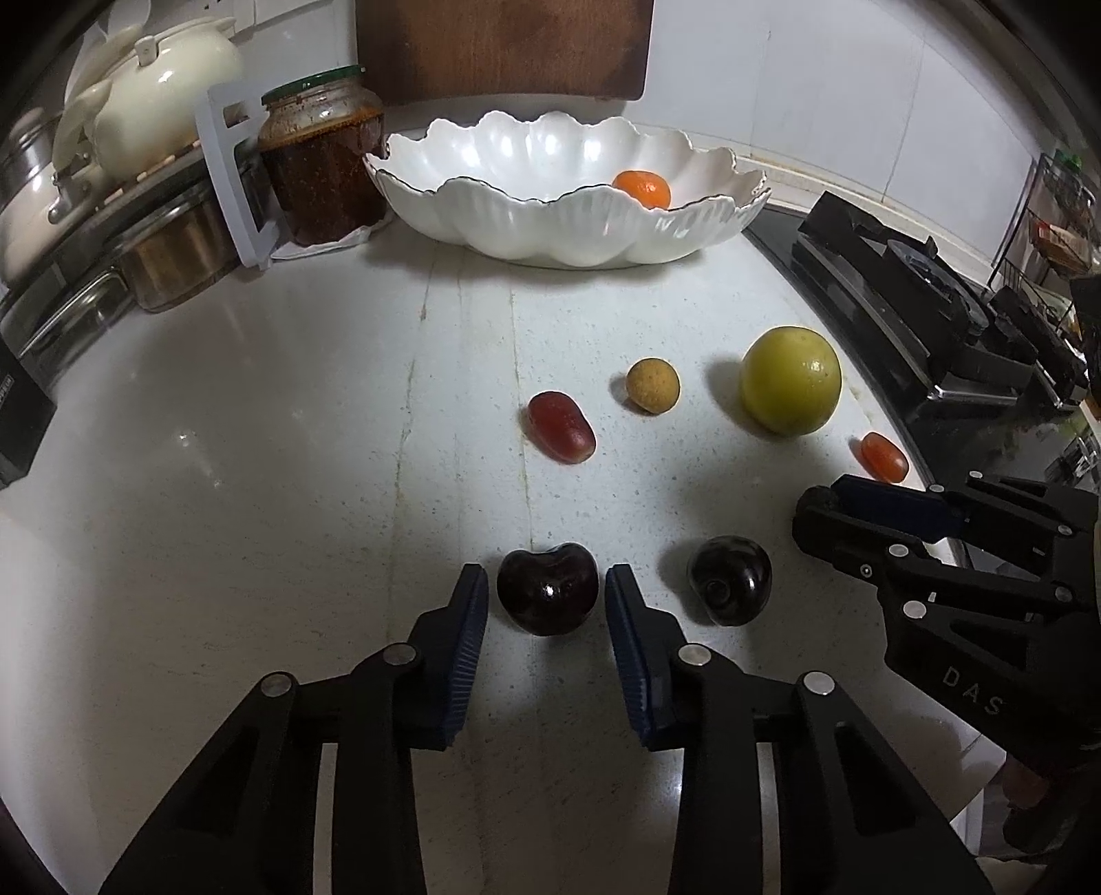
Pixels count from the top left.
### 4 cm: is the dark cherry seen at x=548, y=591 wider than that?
No.

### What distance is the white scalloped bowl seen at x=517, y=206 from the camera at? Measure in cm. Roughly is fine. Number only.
17

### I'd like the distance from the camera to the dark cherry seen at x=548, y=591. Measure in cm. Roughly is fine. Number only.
11

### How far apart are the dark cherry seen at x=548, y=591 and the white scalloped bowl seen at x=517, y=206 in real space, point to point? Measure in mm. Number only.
163

